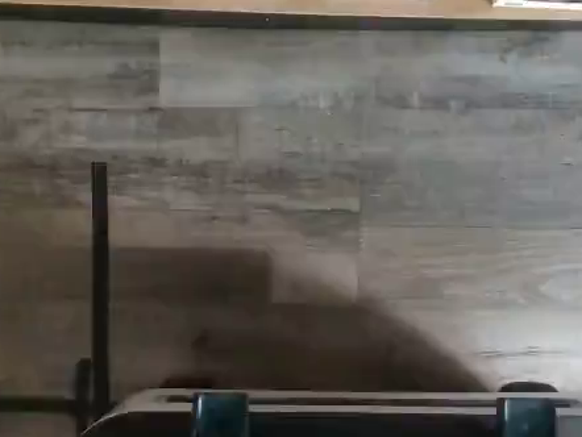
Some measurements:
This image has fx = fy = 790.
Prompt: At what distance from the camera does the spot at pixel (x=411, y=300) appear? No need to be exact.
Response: The spot at pixel (x=411, y=300) has a depth from the camera of 0.95 metres.

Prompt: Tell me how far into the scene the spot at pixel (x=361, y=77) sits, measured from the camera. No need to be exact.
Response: The camera sees the spot at pixel (x=361, y=77) at a depth of 0.96 metres.

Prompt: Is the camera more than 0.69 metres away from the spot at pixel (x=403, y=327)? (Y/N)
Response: Y

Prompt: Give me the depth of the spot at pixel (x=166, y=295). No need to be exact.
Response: From the viewpoint of this photo, the spot at pixel (x=166, y=295) is 0.97 metres away.

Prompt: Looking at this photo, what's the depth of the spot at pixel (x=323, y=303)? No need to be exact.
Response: The z-distance from the camera to the spot at pixel (x=323, y=303) is 0.96 metres.

